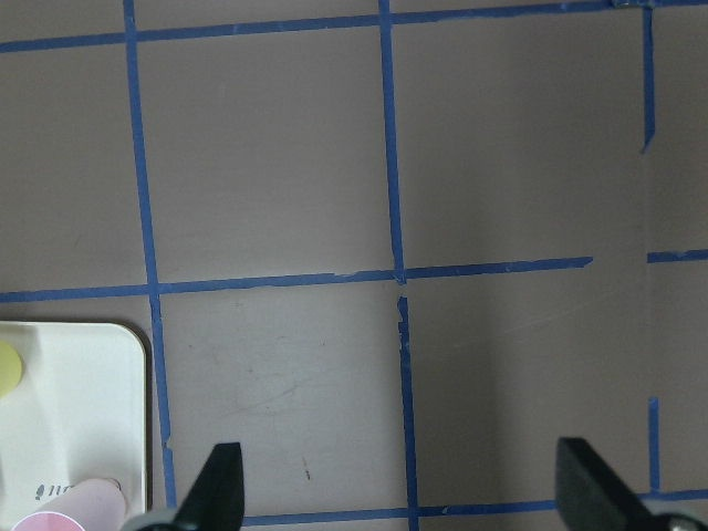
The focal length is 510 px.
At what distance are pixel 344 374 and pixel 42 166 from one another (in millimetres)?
355

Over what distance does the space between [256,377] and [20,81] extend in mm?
363

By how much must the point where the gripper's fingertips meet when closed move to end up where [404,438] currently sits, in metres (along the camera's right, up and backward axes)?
(0.035, -0.112, -0.349)

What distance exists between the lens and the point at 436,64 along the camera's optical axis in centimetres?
48.2

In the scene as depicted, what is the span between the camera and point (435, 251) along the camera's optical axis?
0.495m

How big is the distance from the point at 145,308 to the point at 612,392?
46.5 cm

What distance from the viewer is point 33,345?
504 millimetres

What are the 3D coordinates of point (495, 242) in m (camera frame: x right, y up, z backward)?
(0.133, 0.024, -0.494)

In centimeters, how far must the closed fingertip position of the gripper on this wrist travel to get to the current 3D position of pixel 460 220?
35.9

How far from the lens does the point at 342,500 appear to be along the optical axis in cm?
51.5

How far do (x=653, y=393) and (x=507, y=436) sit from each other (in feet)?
0.489

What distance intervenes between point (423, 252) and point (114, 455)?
367mm

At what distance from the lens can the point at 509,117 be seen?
0.485 m

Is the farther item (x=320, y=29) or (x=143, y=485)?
(x=143, y=485)

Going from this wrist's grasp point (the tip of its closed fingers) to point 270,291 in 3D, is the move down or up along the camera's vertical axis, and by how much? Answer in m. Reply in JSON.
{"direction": "up", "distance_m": 0.034}

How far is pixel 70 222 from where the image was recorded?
49.7 cm

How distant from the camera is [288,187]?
49.2cm

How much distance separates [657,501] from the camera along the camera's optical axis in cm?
51.1

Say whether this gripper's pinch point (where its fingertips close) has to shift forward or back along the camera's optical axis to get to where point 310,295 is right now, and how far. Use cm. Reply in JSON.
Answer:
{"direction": "forward", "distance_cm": 33.9}

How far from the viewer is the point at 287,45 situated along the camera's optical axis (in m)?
0.482

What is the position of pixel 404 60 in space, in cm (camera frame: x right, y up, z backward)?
(4.4, 19.5, -48.2)

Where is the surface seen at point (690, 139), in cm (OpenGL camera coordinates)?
(31.7, 12.1, -48.5)

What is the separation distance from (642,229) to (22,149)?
23.62 inches
